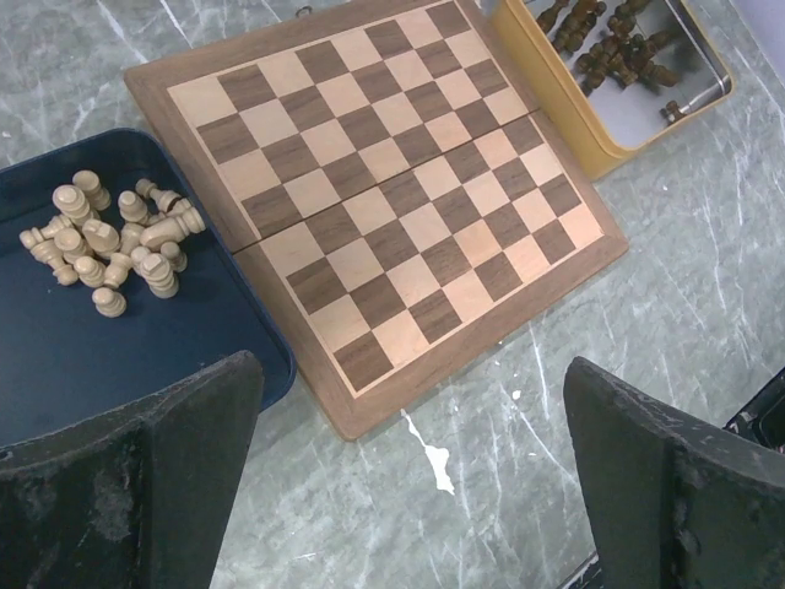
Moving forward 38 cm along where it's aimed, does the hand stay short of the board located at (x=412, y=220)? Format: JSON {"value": false}
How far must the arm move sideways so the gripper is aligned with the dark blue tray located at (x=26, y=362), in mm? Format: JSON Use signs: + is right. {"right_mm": -236}
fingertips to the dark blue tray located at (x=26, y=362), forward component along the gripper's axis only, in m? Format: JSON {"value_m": 0.084}
